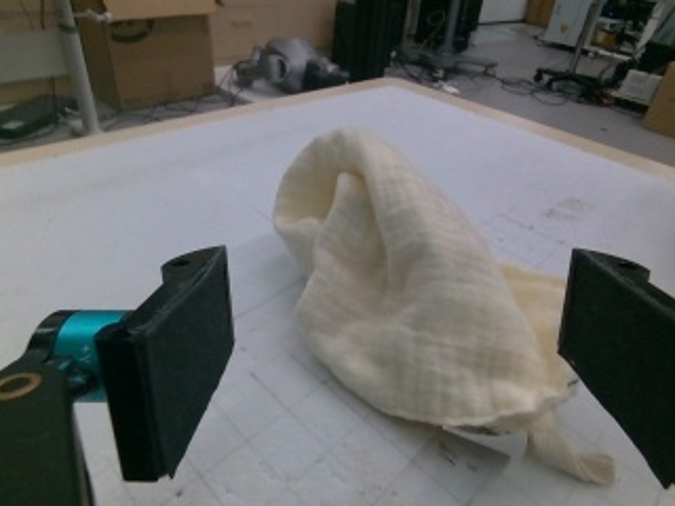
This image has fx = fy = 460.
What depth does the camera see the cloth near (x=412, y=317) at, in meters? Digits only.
0.179
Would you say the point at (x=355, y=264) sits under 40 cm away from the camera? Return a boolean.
True
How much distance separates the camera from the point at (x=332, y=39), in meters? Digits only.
3.139
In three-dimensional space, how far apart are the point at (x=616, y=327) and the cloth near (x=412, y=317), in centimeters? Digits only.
10.0
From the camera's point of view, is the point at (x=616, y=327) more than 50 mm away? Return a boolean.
True
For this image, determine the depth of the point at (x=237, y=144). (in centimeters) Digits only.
39.7
